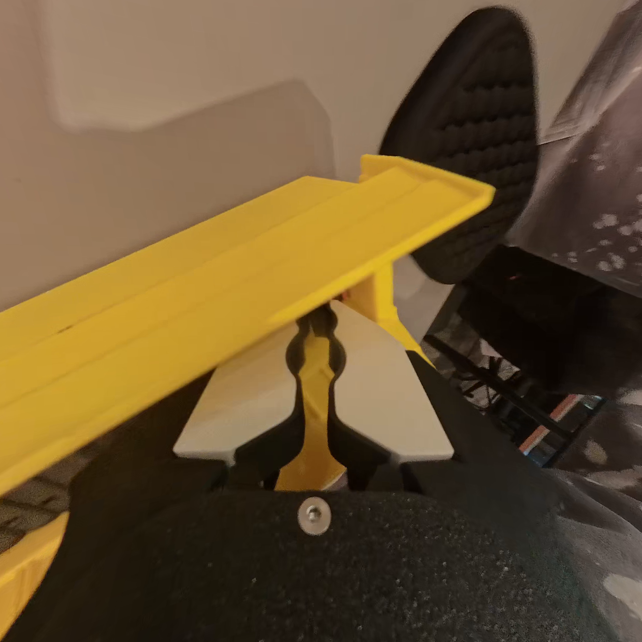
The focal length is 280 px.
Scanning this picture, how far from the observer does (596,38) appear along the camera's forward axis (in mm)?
219

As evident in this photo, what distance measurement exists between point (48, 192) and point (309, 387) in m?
0.138

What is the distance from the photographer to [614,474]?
224 millimetres

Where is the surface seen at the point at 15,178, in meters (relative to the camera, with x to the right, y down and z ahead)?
(-0.106, -0.049, 0.096)

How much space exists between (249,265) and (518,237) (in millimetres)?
393

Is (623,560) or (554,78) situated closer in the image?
(623,560)

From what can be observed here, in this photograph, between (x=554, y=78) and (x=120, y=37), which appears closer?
(x=120, y=37)

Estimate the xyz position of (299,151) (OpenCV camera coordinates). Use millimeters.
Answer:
(-11, -87, 143)

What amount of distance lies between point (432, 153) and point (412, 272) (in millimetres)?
104

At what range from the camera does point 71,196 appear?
4.18 inches

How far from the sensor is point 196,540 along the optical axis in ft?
0.148

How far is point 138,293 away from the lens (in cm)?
8.9

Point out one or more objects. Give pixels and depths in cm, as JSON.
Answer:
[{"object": "bright yellow plastic bin", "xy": [209, 286], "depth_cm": 8.2}]

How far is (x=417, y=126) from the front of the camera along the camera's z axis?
157 mm

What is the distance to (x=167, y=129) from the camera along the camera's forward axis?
111mm

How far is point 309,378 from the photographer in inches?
6.34

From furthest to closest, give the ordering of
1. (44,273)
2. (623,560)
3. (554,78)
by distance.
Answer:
1. (554,78)
2. (623,560)
3. (44,273)

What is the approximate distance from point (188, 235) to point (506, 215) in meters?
0.266
